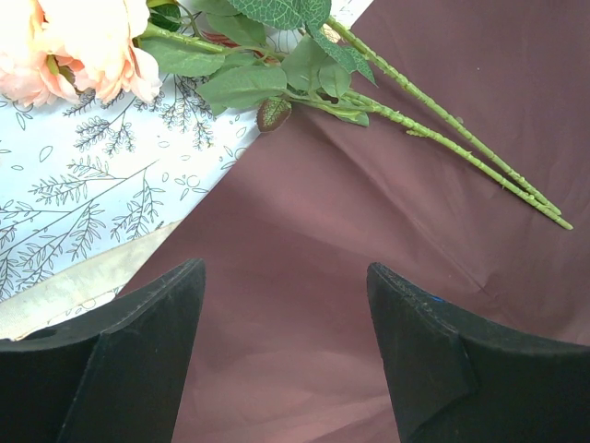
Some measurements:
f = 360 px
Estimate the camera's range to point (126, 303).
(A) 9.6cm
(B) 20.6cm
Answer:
(A) 9.6cm
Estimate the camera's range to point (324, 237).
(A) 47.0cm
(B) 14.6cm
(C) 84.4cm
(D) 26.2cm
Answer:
(D) 26.2cm
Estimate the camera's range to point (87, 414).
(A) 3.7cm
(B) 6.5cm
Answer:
(B) 6.5cm
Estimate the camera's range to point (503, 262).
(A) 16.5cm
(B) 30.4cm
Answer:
(B) 30.4cm
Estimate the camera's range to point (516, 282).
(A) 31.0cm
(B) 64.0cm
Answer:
(A) 31.0cm
